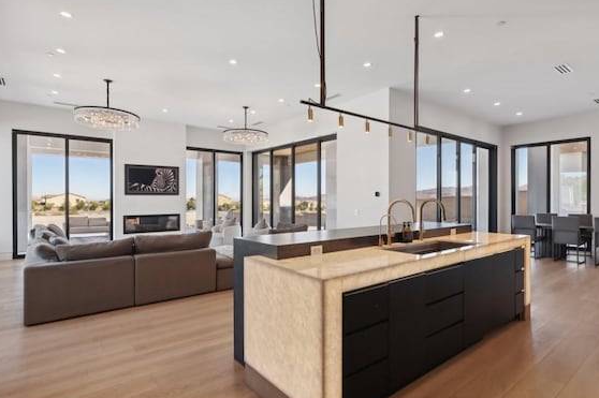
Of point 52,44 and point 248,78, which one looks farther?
point 248,78

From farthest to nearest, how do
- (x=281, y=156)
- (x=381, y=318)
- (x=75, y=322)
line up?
(x=281, y=156)
(x=75, y=322)
(x=381, y=318)

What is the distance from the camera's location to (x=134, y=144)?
8.46m

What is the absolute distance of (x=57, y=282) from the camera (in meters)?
3.56

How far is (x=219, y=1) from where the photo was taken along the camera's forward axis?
353cm

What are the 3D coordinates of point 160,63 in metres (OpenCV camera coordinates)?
(-2.15, -2.08, 5.13)

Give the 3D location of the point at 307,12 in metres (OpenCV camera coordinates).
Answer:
(0.08, -2.06, 3.77)

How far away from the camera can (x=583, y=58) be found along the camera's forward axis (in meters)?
5.11

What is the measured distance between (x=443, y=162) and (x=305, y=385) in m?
7.14

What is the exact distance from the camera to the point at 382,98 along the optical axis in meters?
6.44

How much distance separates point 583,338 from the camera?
10.7 ft

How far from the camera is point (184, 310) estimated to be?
155 inches

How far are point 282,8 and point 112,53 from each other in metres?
2.69

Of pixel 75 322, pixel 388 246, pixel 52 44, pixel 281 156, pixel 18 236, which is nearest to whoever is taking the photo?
pixel 388 246

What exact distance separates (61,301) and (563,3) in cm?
625

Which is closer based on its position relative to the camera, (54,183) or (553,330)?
(553,330)

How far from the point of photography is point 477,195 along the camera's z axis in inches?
363

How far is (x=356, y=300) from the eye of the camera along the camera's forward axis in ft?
6.35

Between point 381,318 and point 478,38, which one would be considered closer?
point 381,318

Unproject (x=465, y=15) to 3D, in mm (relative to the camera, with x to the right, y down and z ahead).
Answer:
(1853, -2059, 3909)

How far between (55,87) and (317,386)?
23.4 feet

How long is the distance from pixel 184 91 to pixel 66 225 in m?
4.51

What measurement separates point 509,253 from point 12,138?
30.9ft
